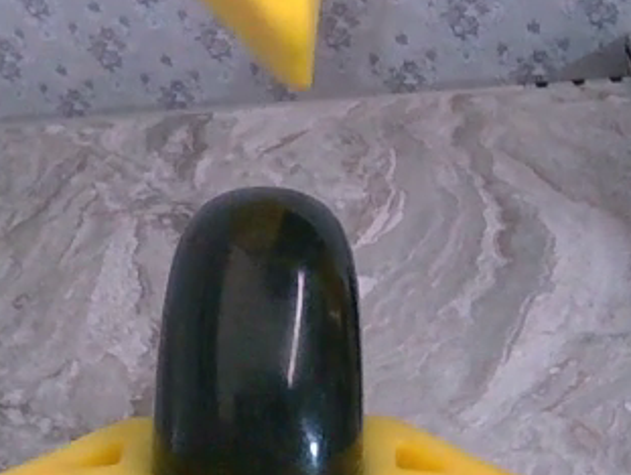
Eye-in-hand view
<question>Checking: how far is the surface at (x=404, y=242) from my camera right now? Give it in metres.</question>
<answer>Approximately 0.545 m</answer>
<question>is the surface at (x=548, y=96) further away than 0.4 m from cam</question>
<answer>Yes</answer>
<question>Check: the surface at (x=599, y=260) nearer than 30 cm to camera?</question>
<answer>No</answer>
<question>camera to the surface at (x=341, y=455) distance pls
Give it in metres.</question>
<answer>Approximately 0.072 m</answer>
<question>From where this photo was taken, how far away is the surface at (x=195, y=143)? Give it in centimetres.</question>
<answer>Approximately 67.4 cm</answer>
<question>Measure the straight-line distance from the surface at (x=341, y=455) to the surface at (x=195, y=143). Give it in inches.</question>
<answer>Approximately 24.4 in</answer>
